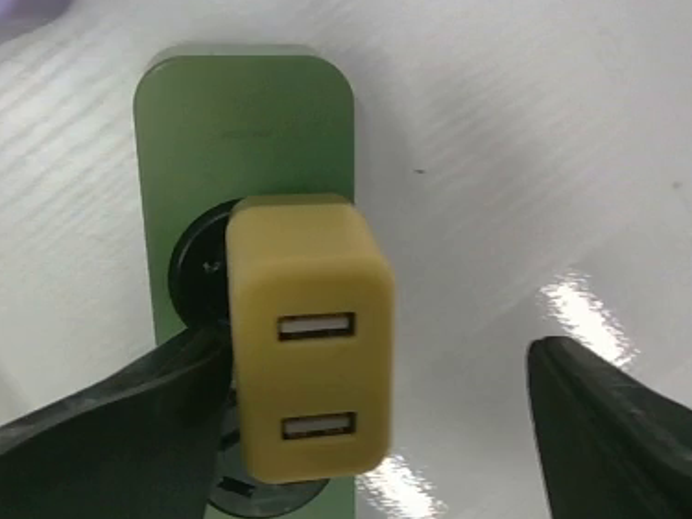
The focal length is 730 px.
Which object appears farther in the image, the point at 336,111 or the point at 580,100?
the point at 580,100

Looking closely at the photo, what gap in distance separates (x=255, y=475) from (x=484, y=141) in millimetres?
104

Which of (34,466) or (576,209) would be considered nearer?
(34,466)

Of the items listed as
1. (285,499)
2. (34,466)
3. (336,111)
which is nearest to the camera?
(34,466)

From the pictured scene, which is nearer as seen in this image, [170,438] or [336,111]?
[170,438]

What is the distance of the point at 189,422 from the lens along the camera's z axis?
0.397ft

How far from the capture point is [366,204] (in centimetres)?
19.0

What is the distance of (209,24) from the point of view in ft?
0.568

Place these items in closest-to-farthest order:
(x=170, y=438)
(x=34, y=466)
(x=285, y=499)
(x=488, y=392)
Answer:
(x=34, y=466) → (x=170, y=438) → (x=285, y=499) → (x=488, y=392)

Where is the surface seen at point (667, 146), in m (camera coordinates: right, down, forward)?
(0.086, -0.030, 0.189)

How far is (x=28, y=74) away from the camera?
0.175 meters

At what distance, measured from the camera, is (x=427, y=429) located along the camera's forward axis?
0.214m

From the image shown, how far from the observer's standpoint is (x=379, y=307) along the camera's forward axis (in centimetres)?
11.6

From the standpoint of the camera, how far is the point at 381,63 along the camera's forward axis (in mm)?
178

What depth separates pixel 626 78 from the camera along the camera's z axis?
0.597 feet

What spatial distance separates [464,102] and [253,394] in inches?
3.91

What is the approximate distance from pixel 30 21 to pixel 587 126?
0.135 meters

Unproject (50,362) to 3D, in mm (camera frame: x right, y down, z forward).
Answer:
(-79, 28, 201)

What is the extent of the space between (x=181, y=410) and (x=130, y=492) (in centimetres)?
2.2

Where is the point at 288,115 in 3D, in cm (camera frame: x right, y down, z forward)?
(-1.2, -3.0, 15.1)

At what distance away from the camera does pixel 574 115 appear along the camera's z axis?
18.5 centimetres

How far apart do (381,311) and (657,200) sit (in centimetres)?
11.4

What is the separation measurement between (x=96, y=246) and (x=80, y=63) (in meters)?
0.046
